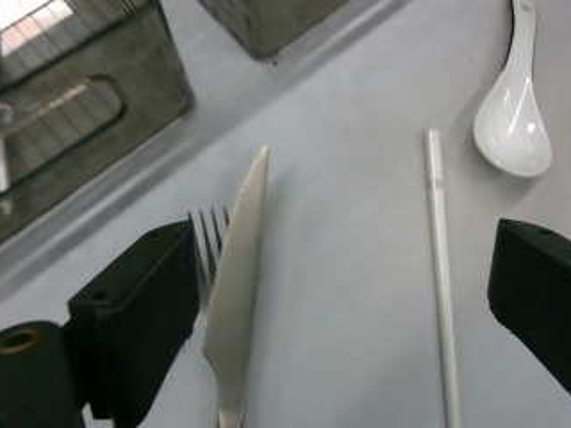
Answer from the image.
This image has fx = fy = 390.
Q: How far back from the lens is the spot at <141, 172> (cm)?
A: ~20.9 cm
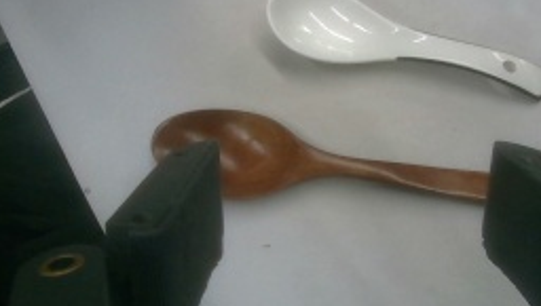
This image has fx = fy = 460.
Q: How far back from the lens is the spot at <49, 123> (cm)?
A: ~24.4 cm
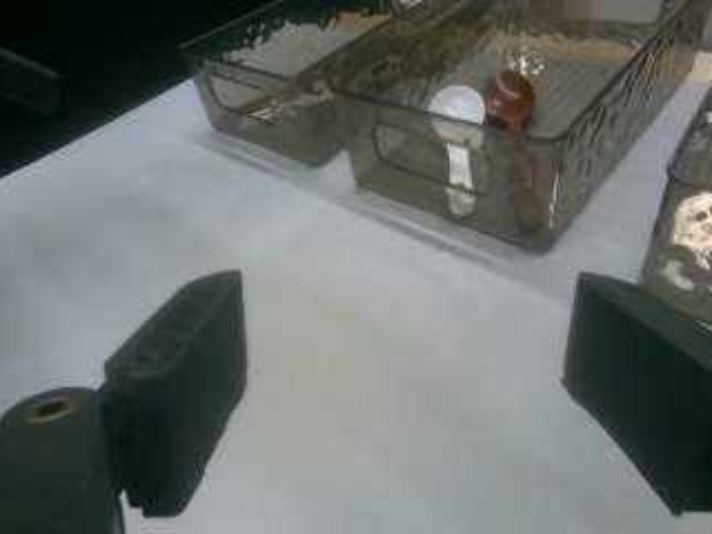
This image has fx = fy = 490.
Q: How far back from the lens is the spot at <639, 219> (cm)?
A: ~28.4 cm
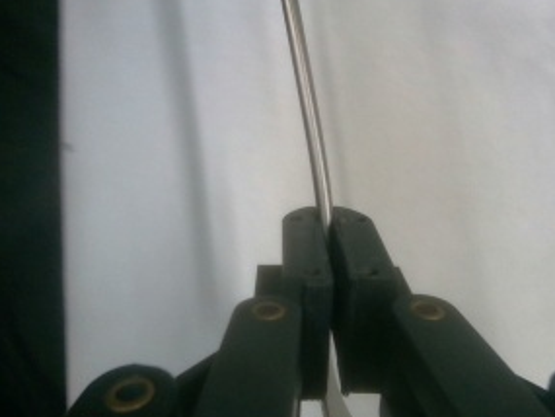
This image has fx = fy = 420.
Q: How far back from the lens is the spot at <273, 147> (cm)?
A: ~16.5 cm
